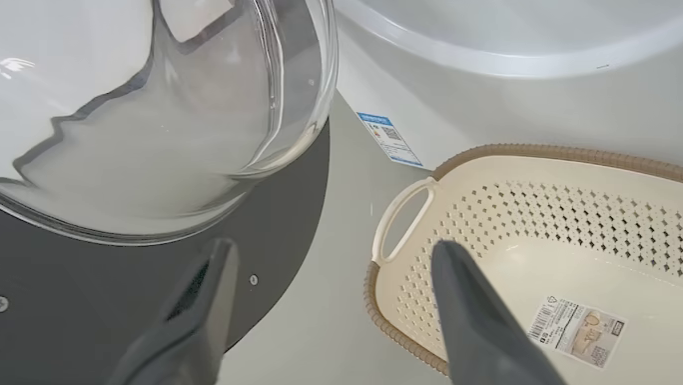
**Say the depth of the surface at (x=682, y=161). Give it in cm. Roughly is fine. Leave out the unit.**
41

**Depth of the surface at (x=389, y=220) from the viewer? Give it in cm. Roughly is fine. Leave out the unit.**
53

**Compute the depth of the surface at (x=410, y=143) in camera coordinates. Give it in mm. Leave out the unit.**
697

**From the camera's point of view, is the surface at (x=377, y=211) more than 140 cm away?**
No.

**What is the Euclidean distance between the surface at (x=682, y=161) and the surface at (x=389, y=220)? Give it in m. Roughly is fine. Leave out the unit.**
0.26

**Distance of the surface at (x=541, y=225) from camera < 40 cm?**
No.

